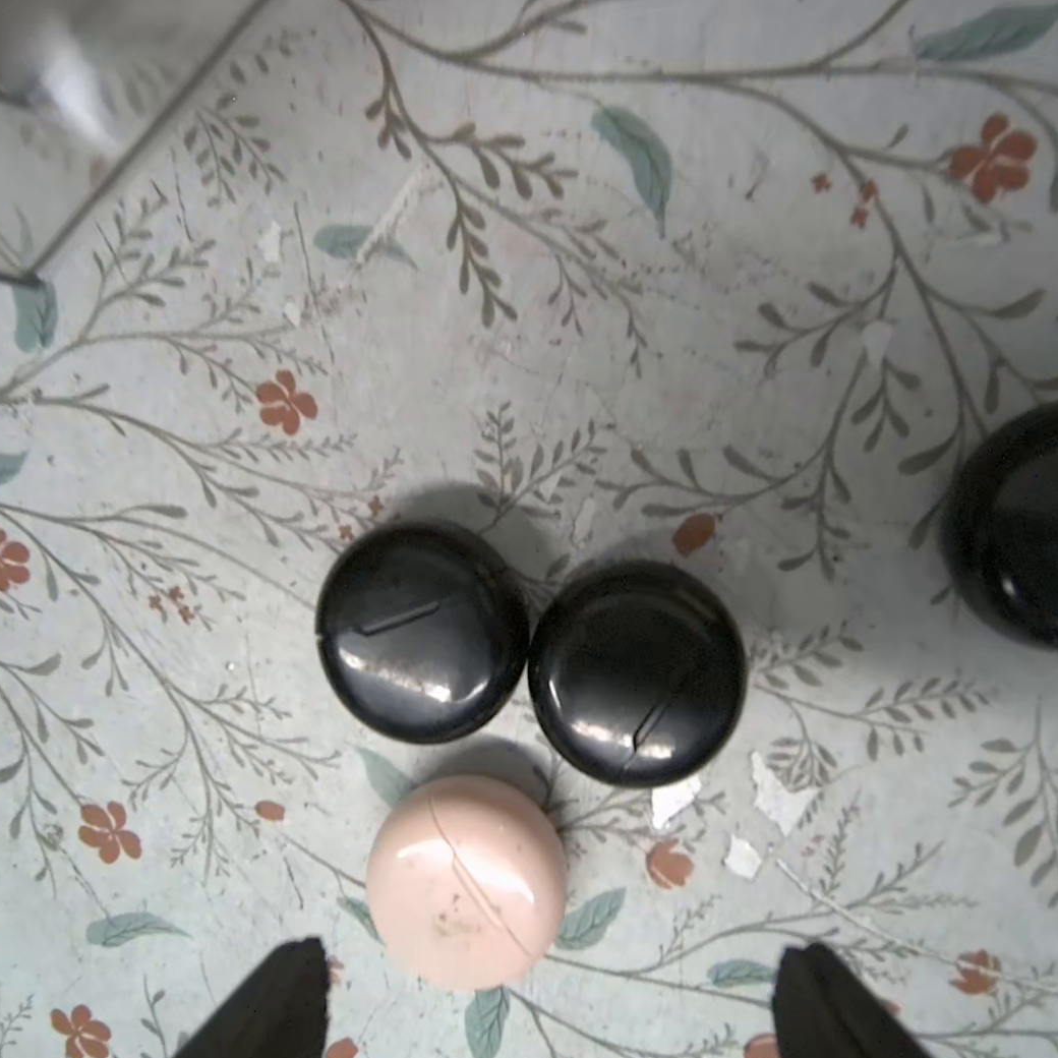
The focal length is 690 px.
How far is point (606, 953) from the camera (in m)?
0.184
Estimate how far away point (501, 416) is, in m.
0.162
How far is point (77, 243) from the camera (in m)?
0.163
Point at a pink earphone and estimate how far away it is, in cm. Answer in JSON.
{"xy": [466, 881], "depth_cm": 16.0}
